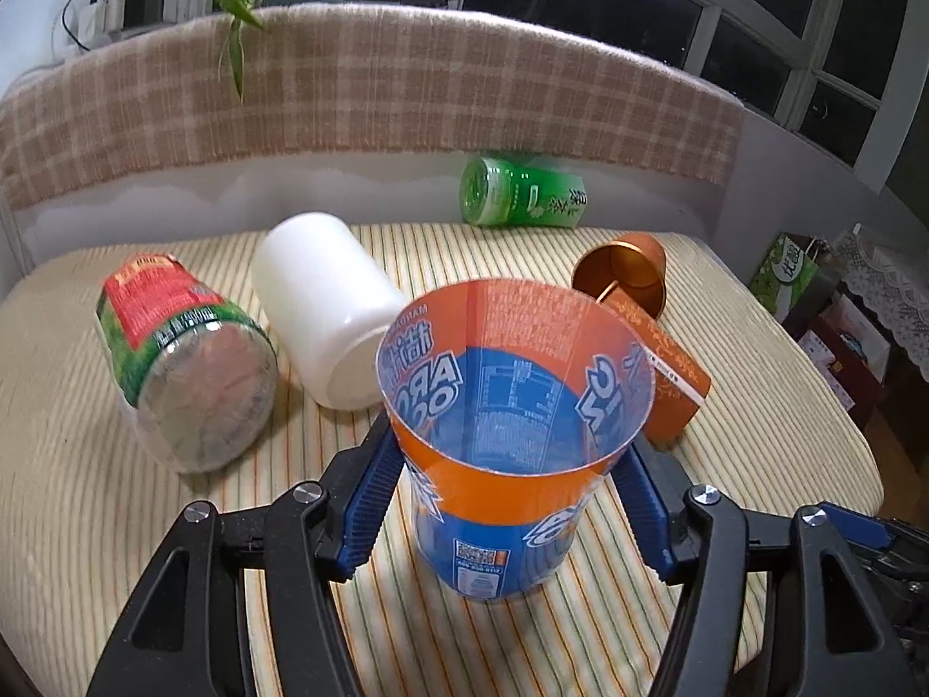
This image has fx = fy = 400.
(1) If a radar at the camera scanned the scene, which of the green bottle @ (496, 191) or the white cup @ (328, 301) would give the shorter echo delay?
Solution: The white cup.
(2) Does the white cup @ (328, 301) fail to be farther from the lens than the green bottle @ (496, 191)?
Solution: Yes.
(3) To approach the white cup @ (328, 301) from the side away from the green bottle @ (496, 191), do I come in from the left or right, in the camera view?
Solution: Left.
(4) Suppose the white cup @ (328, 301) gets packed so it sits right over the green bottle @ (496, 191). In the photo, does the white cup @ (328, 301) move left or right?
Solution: Right.
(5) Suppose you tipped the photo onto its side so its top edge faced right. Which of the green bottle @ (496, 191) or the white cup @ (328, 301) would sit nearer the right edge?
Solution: The green bottle.
